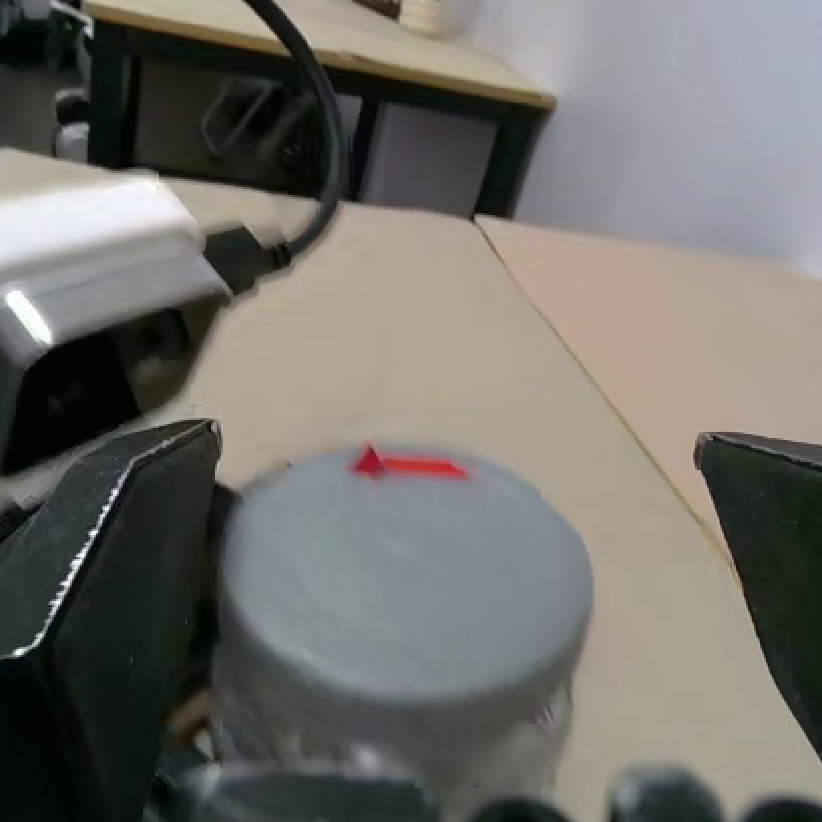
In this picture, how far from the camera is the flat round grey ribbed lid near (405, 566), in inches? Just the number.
3.5
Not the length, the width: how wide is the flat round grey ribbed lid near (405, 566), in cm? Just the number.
4.2
